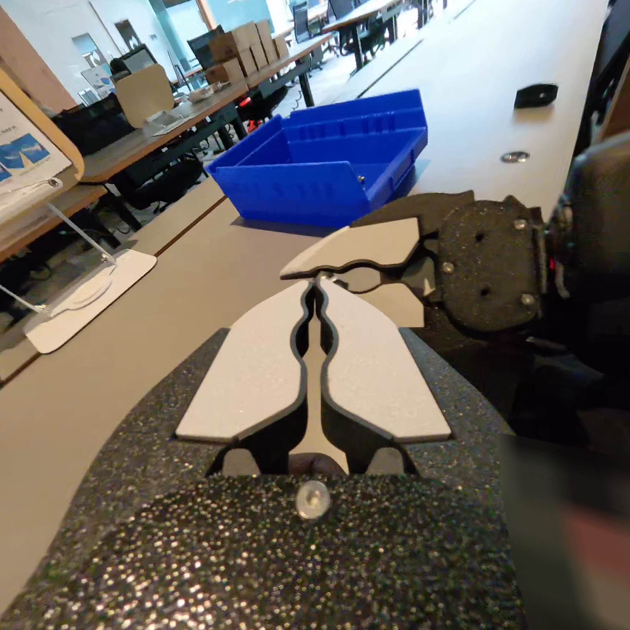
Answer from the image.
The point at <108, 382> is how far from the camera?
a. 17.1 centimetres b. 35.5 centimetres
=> b
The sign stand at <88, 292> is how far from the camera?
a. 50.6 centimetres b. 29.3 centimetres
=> a
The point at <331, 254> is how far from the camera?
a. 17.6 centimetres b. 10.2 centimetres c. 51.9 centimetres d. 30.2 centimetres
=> a
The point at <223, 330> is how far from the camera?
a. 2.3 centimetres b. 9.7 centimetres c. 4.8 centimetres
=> b
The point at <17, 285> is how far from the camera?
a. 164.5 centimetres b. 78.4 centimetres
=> a
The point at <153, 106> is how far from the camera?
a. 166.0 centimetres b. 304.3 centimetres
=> a
